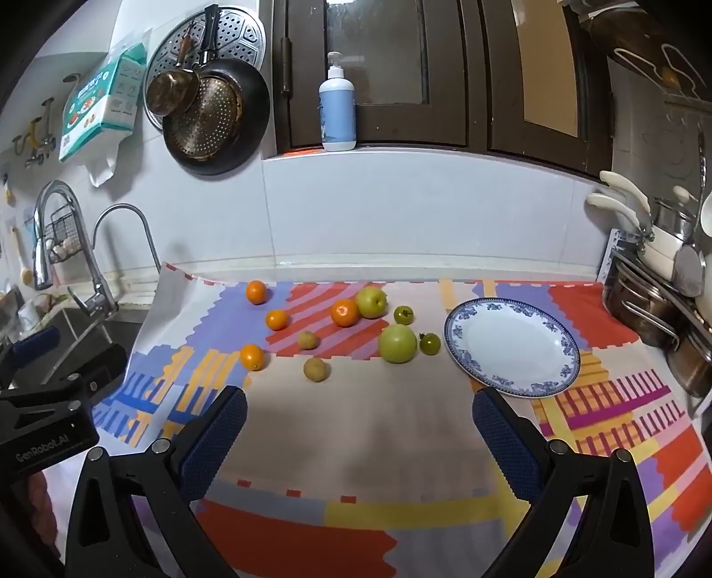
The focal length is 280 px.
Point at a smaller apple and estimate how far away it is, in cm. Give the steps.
Location: (371, 303)
Edges: (366, 285), (377, 318)
Apparent size = sqrt((377 - 366)^2 + (318 - 285)^2) = 35 px
Physical size: about 5.2 cm
Depth = focal length * physical size / apparent size = 280 * 5.2 / 35 = 41.6 cm
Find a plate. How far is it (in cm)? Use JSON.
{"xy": [511, 347], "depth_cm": 35.0}
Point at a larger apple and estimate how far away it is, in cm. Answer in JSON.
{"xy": [398, 343], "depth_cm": 32.7}
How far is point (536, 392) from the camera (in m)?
0.266
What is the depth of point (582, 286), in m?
0.447
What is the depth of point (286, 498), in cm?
19.5
